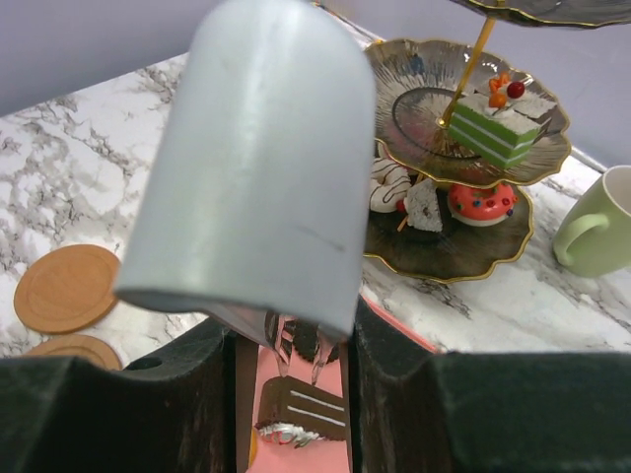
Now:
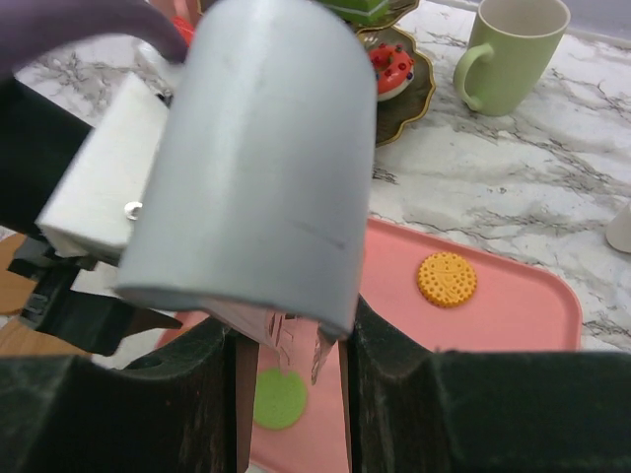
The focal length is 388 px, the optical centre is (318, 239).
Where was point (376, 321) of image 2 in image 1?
on the gripper
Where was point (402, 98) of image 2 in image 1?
[497, 233]
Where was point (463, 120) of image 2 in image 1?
[548, 271]
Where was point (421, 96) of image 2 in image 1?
[514, 235]
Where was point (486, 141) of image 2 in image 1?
[567, 300]
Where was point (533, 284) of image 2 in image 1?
out of view
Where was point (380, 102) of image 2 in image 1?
[471, 227]
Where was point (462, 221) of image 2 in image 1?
hidden
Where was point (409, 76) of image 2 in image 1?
[509, 213]
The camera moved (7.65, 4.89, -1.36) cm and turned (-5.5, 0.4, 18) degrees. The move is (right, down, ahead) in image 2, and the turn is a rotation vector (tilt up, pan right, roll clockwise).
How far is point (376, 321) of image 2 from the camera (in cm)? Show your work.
Match in image 1: it moves with the camera, so can't triangulate
Depth: about 10.7 cm
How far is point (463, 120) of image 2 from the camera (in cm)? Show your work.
Match in image 1: (548, 271)
Lens distortion: small
Corrected for the turn = (548, 271) rotated by (5.5, -0.4, -18) degrees = (538, 162)
Shift in x = 538 - 463 = 75 px
Pixels from centre = 538 - 318 = 220 px
Depth = (focal length * move right - pixels from centre * move ahead) / shift = (388 * 7.65 - 220 * (-1.36)) / 75 = (2968.2 - (-299.2)) / 75 = 3267.4 / 75 = 43.6 cm
